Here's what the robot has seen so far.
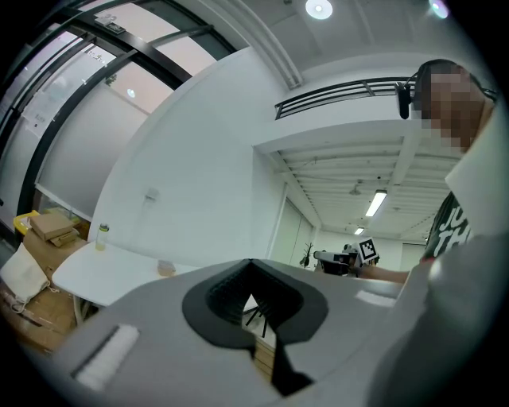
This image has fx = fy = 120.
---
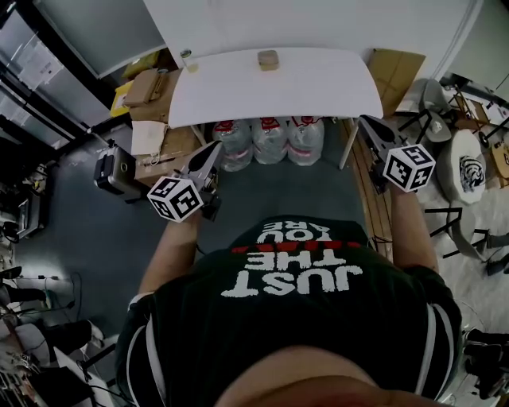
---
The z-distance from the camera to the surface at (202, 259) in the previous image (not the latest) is 45 inches.
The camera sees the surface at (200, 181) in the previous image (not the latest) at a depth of 43 inches.
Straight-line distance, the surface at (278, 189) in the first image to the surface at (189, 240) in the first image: 68 inches.
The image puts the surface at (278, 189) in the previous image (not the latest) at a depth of 88 inches.
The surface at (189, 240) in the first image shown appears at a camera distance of 41 inches.
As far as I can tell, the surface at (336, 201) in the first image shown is 117 inches from the camera.
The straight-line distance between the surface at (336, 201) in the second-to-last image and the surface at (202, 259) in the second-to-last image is 136 inches.
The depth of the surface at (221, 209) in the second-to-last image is 51 inches.
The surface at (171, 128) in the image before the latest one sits 33 inches from the camera.
